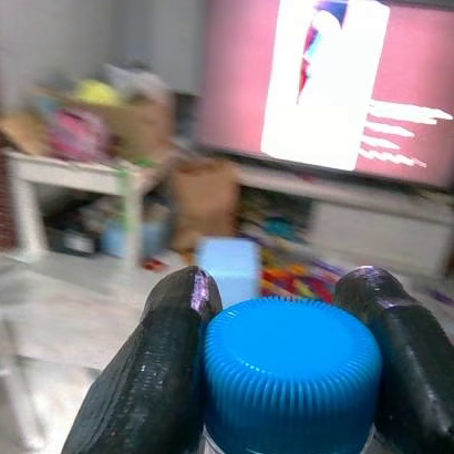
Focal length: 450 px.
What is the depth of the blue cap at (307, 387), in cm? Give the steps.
Actual span ~ 2.6 cm
Edge pixels: (205, 387), (378, 387)
Apparent span = 378 - 205 = 173 px
Depth = focal length * actual span / apparent span = 450 * 2.6 / 173 = 6.8 cm
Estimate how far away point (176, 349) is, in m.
0.07
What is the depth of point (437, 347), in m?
0.07
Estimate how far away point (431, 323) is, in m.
0.07
